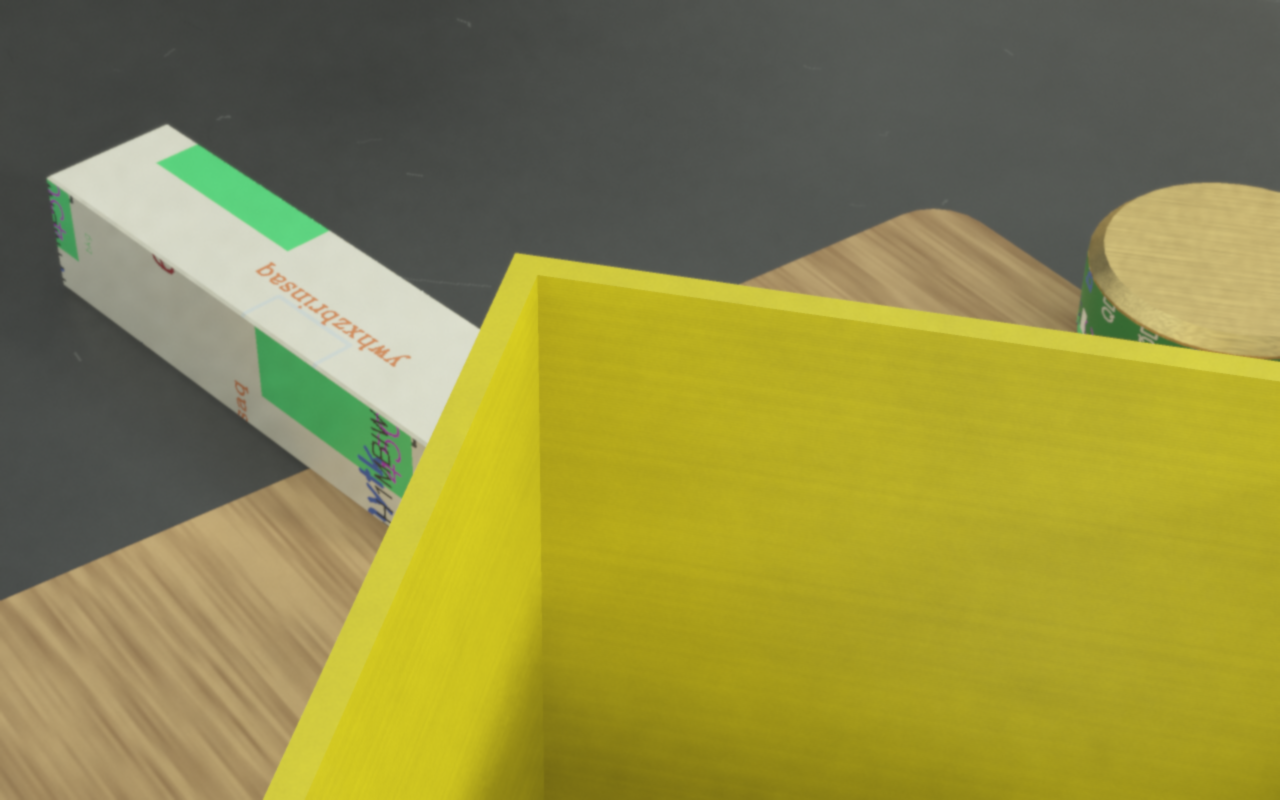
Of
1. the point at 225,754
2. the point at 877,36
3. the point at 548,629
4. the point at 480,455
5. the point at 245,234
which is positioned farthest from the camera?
the point at 877,36

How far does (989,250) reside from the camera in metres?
0.756

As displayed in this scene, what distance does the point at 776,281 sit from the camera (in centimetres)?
74.1

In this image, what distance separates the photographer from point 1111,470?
0.447m

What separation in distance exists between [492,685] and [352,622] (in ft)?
0.305

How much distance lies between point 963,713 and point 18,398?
320mm

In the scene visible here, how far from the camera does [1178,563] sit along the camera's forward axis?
1.499ft

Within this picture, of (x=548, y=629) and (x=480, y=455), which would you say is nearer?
(x=480, y=455)

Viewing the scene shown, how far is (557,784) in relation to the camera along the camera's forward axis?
534 mm

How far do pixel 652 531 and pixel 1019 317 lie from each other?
27.6 centimetres

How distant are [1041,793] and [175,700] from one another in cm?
22.0

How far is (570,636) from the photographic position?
0.505 metres

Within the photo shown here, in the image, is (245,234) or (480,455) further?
(245,234)

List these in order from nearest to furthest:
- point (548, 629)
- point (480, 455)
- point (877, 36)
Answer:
point (480, 455), point (548, 629), point (877, 36)

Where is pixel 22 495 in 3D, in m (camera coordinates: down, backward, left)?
(0.026, -0.656, 0.169)

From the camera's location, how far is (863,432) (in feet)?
1.491

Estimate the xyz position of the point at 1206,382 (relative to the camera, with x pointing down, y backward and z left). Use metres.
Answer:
(-0.003, -0.430, -0.101)

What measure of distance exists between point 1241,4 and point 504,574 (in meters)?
0.521

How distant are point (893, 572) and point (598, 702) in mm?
78

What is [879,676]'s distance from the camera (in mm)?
492

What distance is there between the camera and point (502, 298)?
1.452 ft

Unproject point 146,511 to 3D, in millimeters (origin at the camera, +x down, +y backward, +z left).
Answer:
(30, -652, 134)
